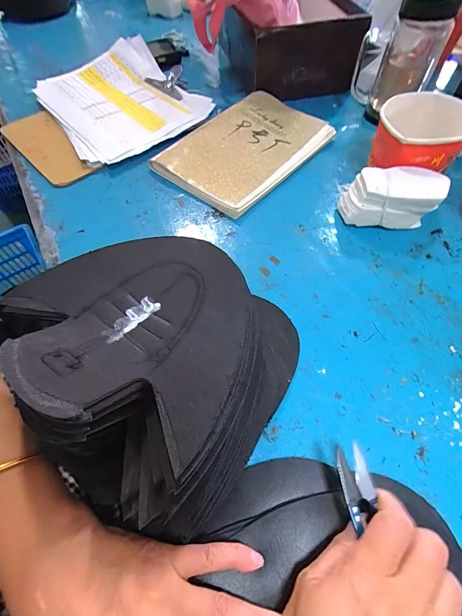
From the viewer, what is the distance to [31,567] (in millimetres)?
174

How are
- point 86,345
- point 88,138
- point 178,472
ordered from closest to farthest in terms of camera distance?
1. point 178,472
2. point 86,345
3. point 88,138

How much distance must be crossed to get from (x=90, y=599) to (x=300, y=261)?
13.25 inches

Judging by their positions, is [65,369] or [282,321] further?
[282,321]

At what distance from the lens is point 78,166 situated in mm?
471

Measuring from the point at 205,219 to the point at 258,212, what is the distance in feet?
0.238

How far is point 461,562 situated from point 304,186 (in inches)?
16.63

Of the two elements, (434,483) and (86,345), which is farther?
(434,483)

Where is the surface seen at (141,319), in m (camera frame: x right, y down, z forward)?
(-0.068, 0.009, 0.228)

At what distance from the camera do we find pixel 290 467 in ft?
0.811

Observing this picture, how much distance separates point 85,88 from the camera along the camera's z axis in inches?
22.81

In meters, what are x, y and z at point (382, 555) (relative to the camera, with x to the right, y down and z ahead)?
(0.090, 0.147, 0.178)

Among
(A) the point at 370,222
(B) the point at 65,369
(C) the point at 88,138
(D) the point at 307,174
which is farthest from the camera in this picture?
(C) the point at 88,138

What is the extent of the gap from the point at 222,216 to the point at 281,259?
0.107m

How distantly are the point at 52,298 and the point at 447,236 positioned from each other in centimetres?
44.7

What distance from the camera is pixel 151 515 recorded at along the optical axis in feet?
0.544

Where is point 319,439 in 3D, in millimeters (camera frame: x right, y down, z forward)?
(77, 115, 262)

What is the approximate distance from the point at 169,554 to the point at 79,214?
40.1 cm

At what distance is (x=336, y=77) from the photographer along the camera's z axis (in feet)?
1.844

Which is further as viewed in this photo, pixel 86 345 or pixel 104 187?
pixel 104 187

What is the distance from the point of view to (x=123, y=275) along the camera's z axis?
252mm

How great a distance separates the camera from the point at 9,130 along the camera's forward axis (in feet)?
1.784

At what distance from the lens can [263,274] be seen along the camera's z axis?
13.95 inches
